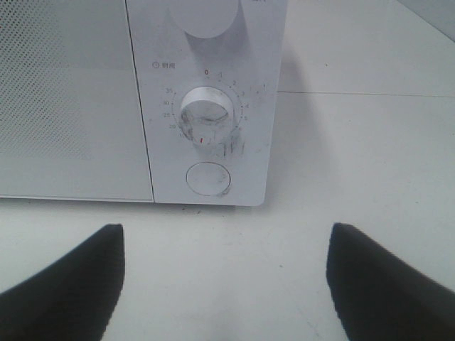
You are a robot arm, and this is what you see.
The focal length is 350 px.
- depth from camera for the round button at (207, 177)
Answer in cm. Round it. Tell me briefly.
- About 28 centimeters from the camera.
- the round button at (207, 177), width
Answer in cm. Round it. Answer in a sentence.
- My estimate is 4 centimeters.
